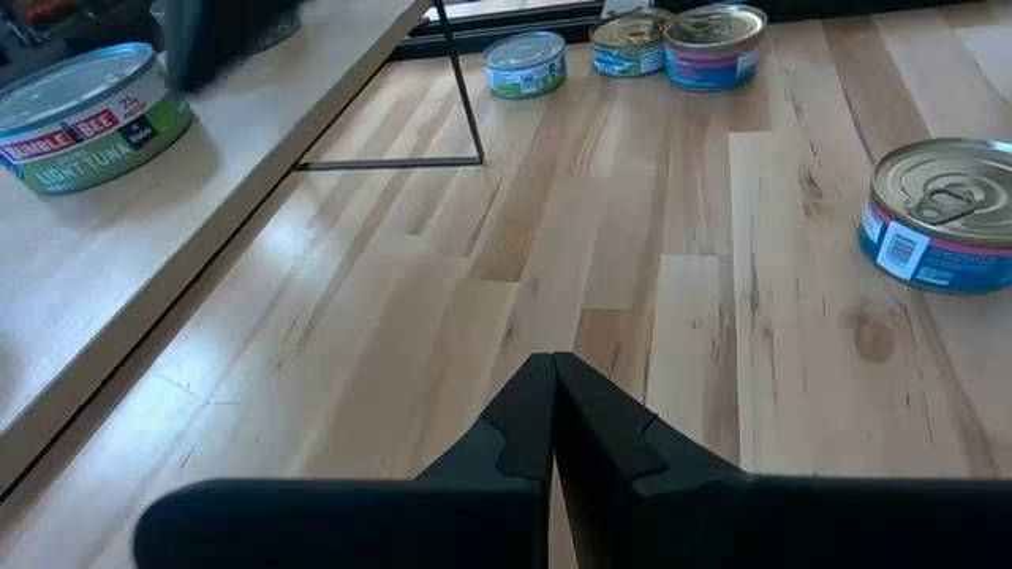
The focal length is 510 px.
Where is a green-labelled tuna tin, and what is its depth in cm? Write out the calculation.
Position in the image: (525, 57)
Edge pixels: (487, 71), (565, 58)
Apparent span = √((565 - 487)² + (71 - 58)²) = 79 px
Actual span ≈ 7.9 cm
Depth = focal length × actual span / apparent span = 510 × 7.9 / 79 = 51.0 cm
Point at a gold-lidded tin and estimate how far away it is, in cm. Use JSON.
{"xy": [626, 37], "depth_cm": 49.7}
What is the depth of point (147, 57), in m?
0.248
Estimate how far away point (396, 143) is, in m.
0.510
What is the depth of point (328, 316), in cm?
35.6
